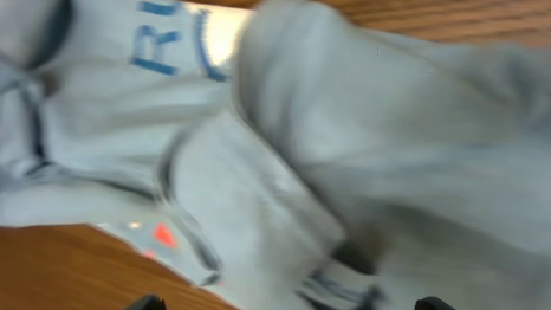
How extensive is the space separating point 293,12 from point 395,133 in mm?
71

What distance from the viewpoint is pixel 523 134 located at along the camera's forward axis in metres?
0.158

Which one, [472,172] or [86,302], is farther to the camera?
[86,302]

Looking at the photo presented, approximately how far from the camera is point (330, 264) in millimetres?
149

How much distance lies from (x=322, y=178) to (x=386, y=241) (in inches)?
1.58

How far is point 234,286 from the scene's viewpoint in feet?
0.529

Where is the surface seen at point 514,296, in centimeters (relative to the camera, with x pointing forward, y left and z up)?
(15.7, -10.3, -6.1)

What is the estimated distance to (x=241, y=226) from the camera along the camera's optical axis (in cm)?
15.5

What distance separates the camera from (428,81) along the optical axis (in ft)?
0.547

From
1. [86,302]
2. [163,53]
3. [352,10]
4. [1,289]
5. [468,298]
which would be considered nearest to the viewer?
[468,298]

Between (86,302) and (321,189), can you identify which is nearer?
(321,189)

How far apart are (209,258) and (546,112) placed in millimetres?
153

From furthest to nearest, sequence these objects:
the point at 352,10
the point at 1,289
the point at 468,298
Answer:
1. the point at 1,289
2. the point at 352,10
3. the point at 468,298

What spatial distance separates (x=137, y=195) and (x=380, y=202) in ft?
0.395

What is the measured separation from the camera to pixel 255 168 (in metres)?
0.153

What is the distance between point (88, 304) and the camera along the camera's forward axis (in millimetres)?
279

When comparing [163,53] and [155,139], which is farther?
[163,53]

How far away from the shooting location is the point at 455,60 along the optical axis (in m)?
0.168

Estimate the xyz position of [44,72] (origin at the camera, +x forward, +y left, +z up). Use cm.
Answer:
(23.3, 13.6, 4.8)

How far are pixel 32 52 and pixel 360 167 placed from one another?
19.8cm

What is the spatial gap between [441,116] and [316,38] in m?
0.066

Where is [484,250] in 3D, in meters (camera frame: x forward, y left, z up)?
(0.164, -0.092, -0.042)

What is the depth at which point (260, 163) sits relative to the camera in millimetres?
153
